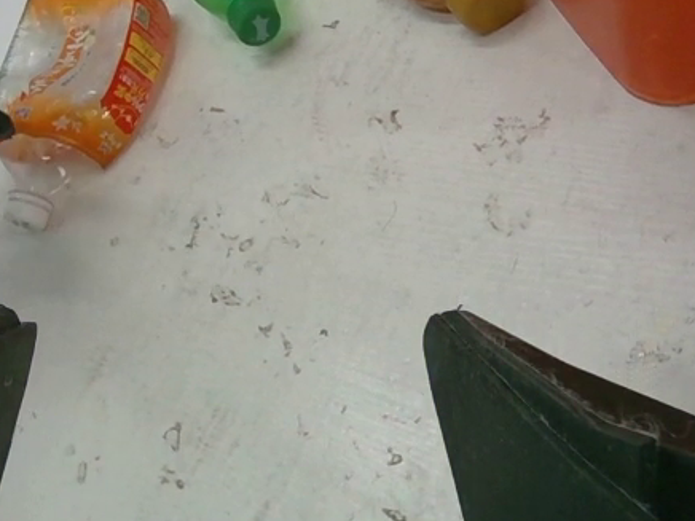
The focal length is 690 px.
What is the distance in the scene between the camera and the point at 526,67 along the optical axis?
14.79 inches

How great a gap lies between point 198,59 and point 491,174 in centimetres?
23.8

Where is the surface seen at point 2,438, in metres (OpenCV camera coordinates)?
(-0.067, 0.035, 0.127)

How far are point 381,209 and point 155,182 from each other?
0.528ft

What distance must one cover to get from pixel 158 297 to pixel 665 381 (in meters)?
0.256

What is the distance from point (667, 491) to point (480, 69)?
1.112 ft

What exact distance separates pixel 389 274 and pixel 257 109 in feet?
0.508

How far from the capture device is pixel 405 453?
1.009 feet

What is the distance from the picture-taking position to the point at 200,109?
45.5 cm

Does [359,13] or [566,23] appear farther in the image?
[359,13]

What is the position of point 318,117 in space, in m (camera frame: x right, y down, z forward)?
(-0.019, -0.086, 0.413)

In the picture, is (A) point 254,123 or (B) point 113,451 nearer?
(B) point 113,451

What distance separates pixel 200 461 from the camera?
339 millimetres

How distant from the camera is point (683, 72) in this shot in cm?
31.6

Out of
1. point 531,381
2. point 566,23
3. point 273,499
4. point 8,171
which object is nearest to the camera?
point 531,381

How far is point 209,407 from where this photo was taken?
13.82 inches

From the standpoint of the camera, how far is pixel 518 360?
114 millimetres

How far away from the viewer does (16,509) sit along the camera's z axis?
364mm

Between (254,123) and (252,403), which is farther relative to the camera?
(254,123)

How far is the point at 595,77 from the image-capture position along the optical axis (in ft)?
1.177

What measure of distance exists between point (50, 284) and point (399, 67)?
0.260 meters

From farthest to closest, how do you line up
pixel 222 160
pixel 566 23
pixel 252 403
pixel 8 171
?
pixel 8 171 → pixel 222 160 → pixel 566 23 → pixel 252 403

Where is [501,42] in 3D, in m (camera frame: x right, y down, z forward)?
(0.082, -0.119, 0.389)
